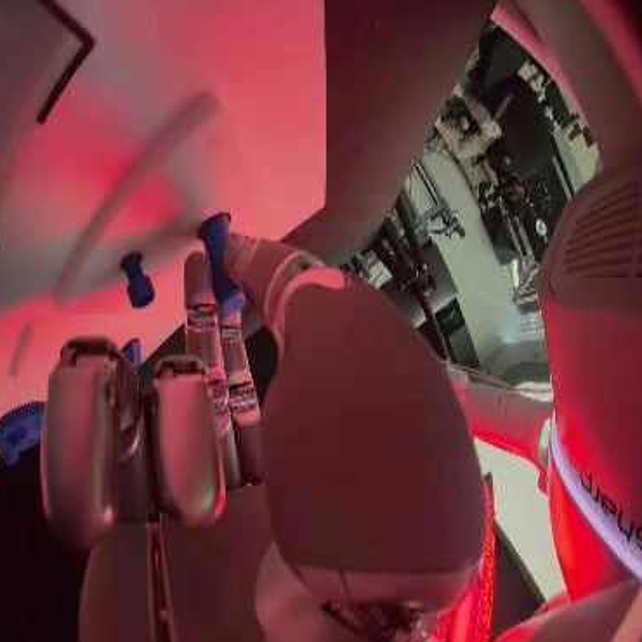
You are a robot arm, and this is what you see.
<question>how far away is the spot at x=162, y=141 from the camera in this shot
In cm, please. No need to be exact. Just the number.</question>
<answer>6</answer>
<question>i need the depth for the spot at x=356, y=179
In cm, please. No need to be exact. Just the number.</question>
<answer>22</answer>
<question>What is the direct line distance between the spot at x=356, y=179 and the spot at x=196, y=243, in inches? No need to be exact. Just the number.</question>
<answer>6</answer>
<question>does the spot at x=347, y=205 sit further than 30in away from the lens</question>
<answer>No</answer>
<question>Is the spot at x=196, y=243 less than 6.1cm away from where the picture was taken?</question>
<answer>No</answer>
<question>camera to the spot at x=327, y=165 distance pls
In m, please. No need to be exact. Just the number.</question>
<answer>0.16</answer>
